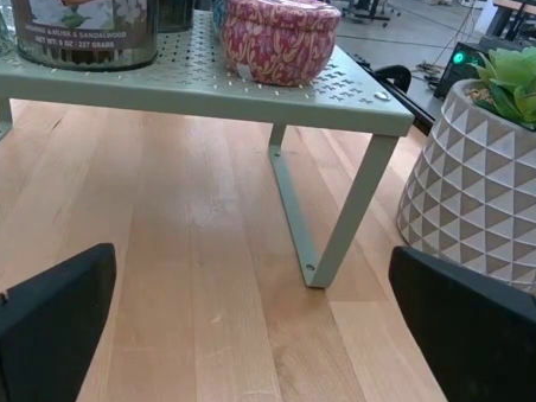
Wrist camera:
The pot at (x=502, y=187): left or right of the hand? right
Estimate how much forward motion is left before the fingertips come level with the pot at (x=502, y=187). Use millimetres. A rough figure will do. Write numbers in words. one hundred forty-two millimetres
